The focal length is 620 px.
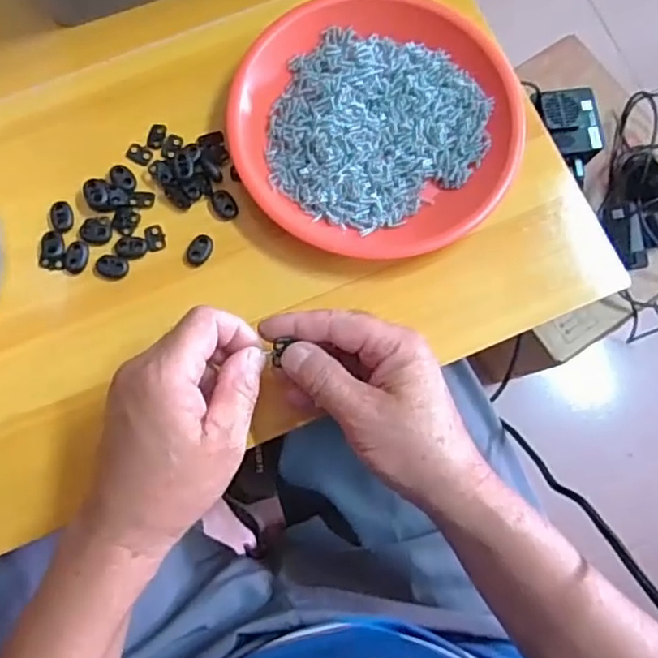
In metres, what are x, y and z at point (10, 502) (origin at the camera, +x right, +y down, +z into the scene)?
(-0.198, 0.108, 0.380)

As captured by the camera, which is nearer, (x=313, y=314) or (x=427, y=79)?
(x=313, y=314)

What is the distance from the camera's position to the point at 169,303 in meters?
0.416

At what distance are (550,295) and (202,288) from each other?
234 millimetres

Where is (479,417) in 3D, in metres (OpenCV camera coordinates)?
(0.125, 0.073, 0.536)

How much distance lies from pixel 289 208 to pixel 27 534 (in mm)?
266

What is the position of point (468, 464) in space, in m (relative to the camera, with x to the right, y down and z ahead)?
(0.072, 0.070, 0.332)

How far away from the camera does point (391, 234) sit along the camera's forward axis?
0.415 metres

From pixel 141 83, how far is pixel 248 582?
379 mm

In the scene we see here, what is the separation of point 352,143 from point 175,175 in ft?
0.402

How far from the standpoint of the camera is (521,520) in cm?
33.1

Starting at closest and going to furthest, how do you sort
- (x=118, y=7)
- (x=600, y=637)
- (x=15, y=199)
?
(x=600, y=637) → (x=15, y=199) → (x=118, y=7)

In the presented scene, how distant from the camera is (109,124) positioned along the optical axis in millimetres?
425

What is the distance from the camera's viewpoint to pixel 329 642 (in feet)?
1.290

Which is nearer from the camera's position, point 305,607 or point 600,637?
point 600,637

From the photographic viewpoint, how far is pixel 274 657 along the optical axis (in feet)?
1.291

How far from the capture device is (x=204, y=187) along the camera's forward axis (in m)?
0.421

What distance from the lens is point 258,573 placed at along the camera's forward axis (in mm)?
485

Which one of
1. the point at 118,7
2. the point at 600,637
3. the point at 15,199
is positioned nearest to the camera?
the point at 600,637

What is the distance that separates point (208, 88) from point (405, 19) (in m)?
0.149

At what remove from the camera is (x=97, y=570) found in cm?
29.6

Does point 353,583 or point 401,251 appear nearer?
point 401,251

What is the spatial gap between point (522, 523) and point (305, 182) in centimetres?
24.3
